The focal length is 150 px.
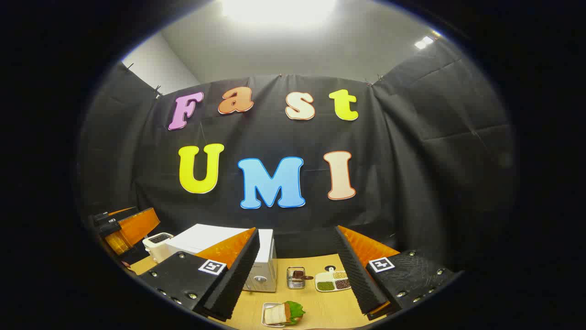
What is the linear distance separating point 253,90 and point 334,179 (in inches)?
31.30

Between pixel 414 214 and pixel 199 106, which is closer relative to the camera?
pixel 414 214

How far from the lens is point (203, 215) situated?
2.208 feet

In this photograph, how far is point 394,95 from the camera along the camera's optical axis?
699 mm

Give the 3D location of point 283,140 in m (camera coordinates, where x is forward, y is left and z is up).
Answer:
(0.785, 0.058, 0.167)

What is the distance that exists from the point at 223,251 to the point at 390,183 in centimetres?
92.1

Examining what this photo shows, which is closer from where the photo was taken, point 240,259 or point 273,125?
point 240,259

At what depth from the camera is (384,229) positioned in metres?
0.717

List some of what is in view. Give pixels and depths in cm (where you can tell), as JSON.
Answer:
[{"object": "small tray", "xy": [265, 316]}, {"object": "microwave oven", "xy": [261, 263], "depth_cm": 34.9}, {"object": "small wire basket", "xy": [296, 277]}]

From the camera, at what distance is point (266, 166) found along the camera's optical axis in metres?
0.759

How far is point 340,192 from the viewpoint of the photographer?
785 mm

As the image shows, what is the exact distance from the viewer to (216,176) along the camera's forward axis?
70.4cm

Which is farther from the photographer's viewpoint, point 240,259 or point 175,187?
point 175,187

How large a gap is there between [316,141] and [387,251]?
77.4cm

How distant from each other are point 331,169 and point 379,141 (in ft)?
1.284

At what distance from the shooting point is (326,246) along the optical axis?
0.729 meters

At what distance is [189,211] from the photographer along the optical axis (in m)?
0.658

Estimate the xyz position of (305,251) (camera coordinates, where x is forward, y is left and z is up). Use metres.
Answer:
(0.713, -0.065, -0.548)
